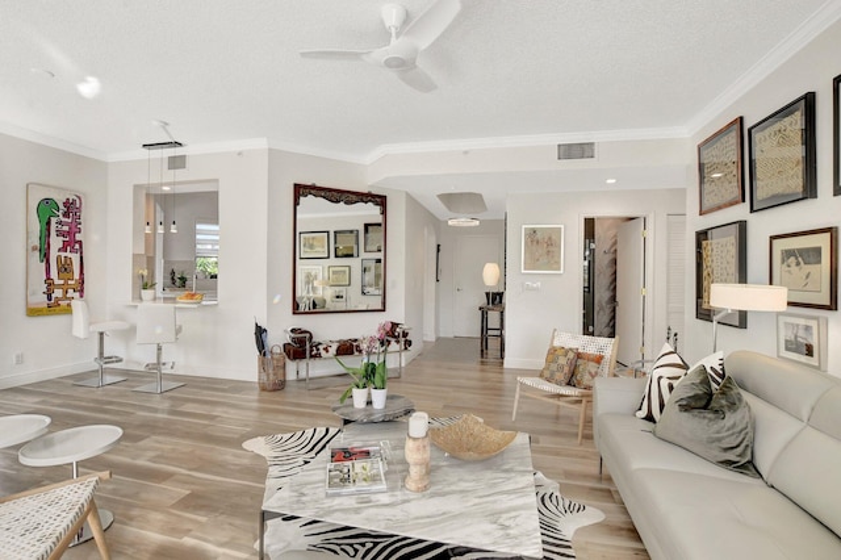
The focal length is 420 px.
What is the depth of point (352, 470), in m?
1.807
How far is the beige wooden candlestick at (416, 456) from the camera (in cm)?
165.1
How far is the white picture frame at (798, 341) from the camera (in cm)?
244.9
